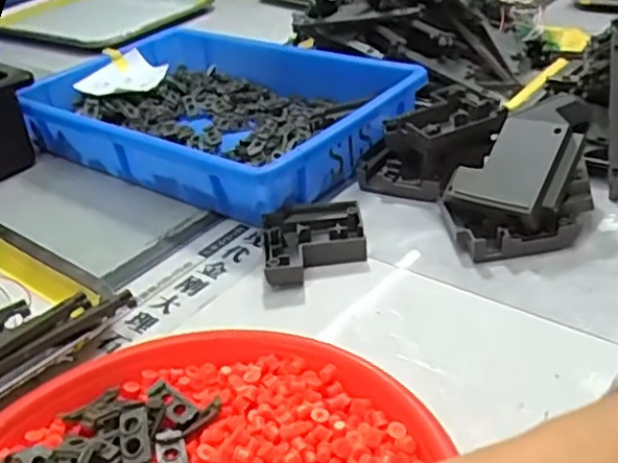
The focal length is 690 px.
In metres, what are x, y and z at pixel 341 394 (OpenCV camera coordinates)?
(0.018, 0.087, 0.367)

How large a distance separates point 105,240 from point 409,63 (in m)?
0.341

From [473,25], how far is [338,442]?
21.62 inches

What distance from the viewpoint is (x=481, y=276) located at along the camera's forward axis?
1.548 ft

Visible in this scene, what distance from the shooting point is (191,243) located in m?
0.554

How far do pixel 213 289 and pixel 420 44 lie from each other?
0.371 m

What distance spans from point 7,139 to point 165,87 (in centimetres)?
18.8

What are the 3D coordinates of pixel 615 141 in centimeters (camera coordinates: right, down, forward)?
(24.6, -7.2, 54.8)

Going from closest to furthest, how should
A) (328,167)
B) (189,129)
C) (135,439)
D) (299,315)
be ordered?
1. (135,439)
2. (299,315)
3. (328,167)
4. (189,129)

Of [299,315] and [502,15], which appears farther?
[502,15]

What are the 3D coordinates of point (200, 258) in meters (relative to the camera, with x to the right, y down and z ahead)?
(-0.083, 0.021, 0.534)

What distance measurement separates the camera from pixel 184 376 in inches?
15.41

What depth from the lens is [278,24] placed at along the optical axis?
116.8 cm

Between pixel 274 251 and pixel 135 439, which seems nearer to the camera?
pixel 135 439

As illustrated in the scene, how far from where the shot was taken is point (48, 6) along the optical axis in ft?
4.419

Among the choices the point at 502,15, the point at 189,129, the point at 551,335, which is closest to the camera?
the point at 551,335

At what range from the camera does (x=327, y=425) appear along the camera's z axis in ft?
1.141

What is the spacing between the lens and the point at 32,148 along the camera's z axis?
0.717 meters

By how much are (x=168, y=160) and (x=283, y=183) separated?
10.4 centimetres

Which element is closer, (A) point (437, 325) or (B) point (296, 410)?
(B) point (296, 410)

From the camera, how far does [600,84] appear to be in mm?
584

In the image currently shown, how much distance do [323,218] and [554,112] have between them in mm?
201

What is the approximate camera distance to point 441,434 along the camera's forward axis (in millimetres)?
328
